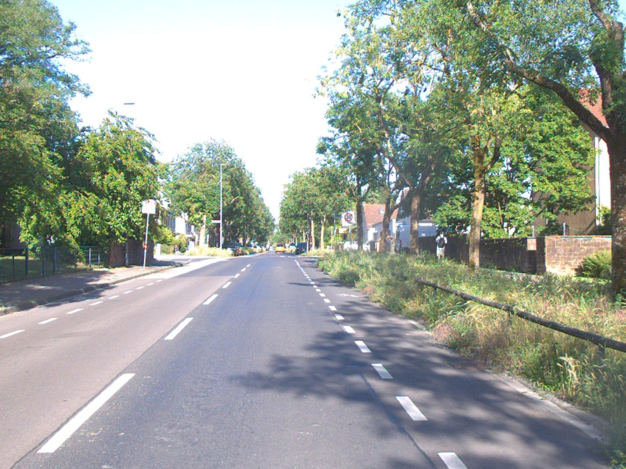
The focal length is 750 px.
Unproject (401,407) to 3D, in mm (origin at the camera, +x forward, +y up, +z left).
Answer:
(6652, -1453, -778)

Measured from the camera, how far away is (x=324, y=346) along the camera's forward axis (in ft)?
34.2

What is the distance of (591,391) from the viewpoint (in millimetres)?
7079

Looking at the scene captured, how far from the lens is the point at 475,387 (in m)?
7.70

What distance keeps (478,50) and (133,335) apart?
677cm

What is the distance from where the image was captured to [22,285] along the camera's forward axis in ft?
74.9

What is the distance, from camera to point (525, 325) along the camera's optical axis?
9.39 meters

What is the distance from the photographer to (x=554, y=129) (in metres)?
40.7

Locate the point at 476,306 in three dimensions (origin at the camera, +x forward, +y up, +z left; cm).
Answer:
(1098, -100, -236)

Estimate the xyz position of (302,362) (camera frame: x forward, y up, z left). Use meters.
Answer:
(9.08, -1.47, 0.12)

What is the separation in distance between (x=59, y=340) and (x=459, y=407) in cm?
644

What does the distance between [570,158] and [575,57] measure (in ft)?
103

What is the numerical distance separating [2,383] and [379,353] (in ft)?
15.1

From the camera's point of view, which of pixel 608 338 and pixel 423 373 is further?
pixel 423 373

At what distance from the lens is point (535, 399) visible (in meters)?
7.21

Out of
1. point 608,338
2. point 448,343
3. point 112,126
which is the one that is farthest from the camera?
point 112,126

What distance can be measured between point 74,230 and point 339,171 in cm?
1812

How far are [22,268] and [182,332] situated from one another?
63.9 feet

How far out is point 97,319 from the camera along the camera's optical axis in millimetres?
13861

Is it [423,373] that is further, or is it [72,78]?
[72,78]

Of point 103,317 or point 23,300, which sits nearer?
point 103,317

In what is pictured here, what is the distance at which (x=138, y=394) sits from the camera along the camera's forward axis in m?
6.99

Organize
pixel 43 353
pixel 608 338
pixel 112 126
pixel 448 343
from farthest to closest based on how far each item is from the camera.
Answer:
pixel 112 126
pixel 448 343
pixel 43 353
pixel 608 338
